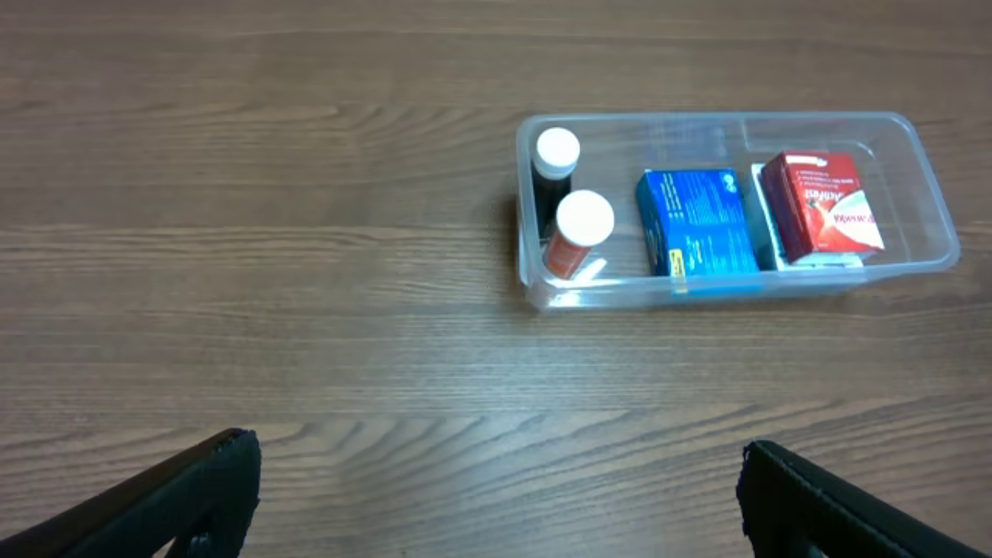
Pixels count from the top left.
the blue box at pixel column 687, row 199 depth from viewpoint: 425 millimetres
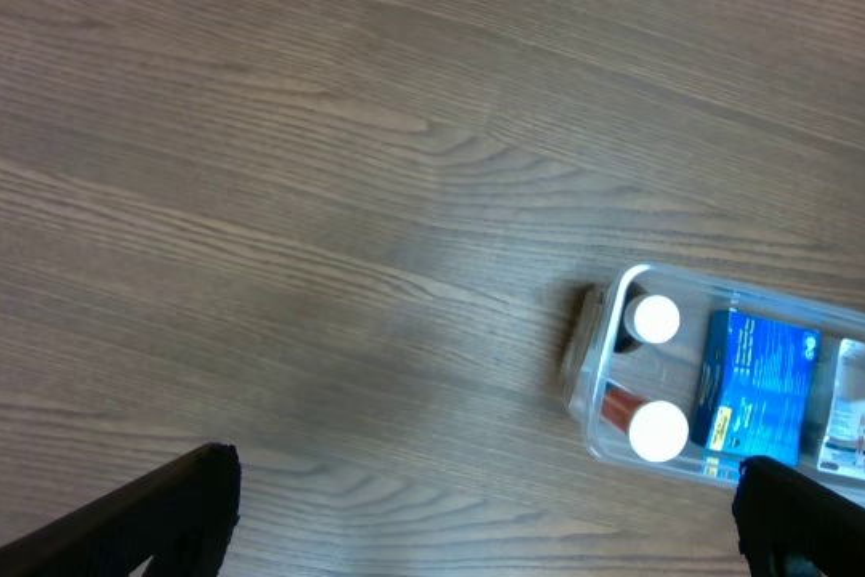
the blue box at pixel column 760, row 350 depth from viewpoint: 411 millimetres
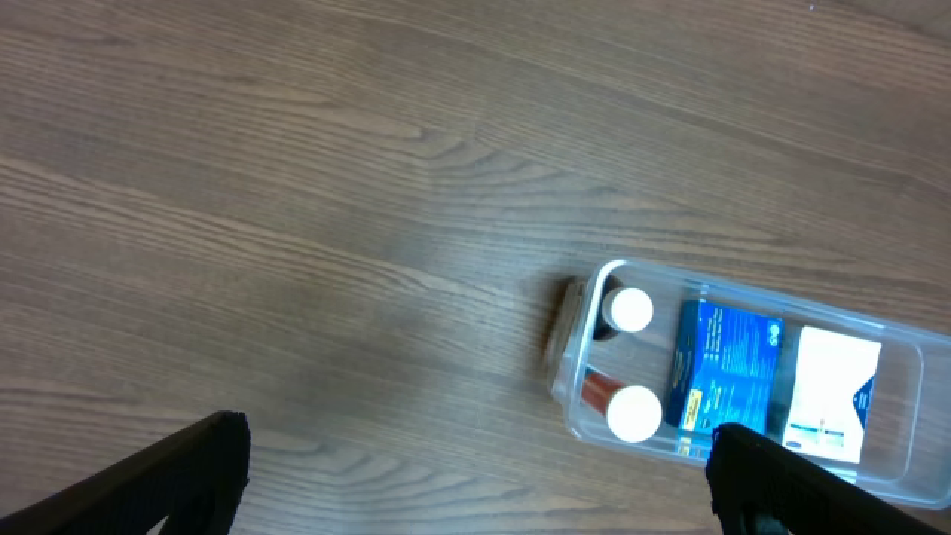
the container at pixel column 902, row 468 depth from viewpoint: 469 millimetres
